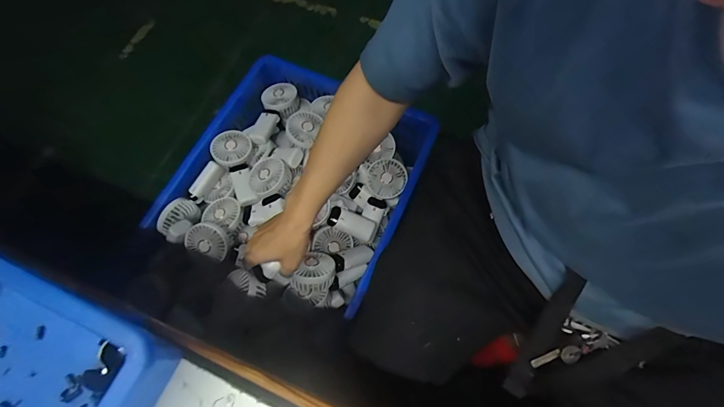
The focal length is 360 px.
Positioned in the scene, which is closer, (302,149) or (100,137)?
(302,149)

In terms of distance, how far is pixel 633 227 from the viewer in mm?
302

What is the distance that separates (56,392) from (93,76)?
132.4 centimetres

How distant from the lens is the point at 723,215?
23.9cm

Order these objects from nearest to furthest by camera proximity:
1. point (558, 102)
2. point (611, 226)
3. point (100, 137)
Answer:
1. point (558, 102)
2. point (611, 226)
3. point (100, 137)

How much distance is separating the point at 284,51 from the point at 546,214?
1525 mm

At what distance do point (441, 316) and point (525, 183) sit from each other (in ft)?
0.662

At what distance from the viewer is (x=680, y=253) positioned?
0.923 feet

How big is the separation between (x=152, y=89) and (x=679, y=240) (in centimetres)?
157.4

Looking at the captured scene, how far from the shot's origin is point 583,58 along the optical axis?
23.5 centimetres

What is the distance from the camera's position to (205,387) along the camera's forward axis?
0.949 feet

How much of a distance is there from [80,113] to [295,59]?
0.849m

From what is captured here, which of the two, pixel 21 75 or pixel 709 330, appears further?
pixel 21 75

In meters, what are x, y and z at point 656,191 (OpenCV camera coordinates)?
(0.218, -0.009, 0.267)

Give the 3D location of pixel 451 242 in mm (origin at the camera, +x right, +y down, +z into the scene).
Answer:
(126, 55, 508)

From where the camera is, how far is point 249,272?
0.585 meters

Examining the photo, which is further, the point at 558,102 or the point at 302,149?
the point at 302,149

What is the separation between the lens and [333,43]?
166.3 centimetres

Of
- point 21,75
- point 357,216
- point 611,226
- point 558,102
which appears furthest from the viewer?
point 21,75

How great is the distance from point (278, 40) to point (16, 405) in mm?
1598

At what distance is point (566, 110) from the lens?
28.1cm

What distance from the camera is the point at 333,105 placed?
1.473 feet

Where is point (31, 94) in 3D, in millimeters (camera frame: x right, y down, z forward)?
(-955, -315, 1044)
